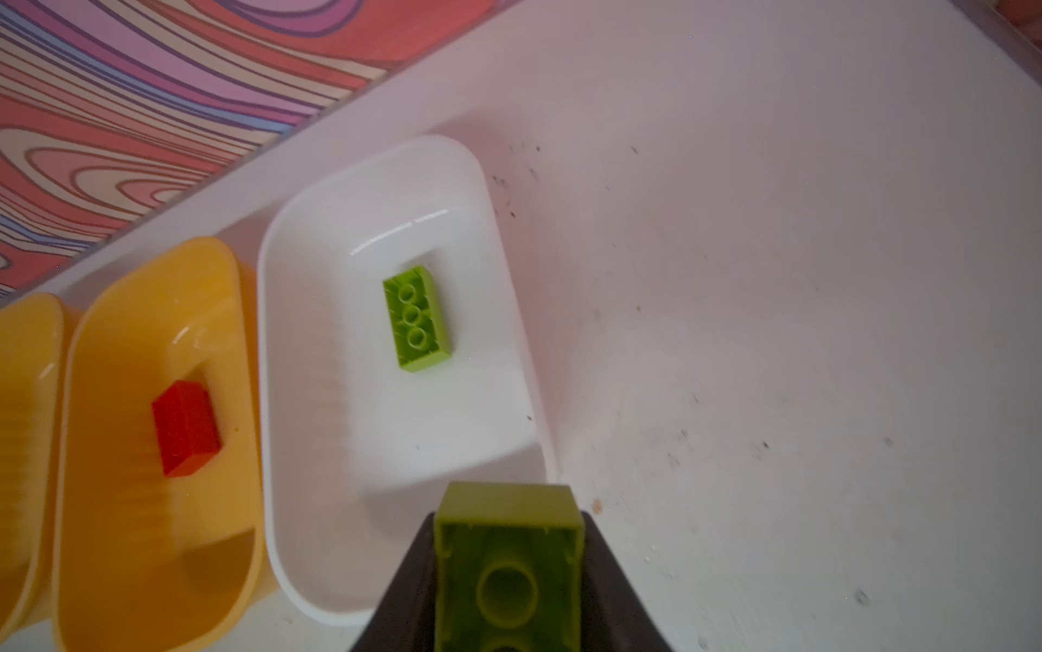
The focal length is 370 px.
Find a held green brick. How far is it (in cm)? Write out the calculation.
Location: (508, 509)
Edges: (437, 566), (580, 566)
Size in pixels = 580 - 437 = 143 px
Physical size ≈ 2.8 cm
Depth = focal length * physical size / size in pixels = 370 * 2.8 / 143 = 7.2 cm
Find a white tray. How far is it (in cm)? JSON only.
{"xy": [316, 452], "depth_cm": 23.3}
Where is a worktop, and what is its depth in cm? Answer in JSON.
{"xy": [790, 283], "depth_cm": 21.7}
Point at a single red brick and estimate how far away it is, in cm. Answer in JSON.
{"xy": [185, 430], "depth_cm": 27.8}
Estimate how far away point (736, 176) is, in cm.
24.0
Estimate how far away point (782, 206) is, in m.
0.23
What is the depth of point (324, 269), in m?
0.29
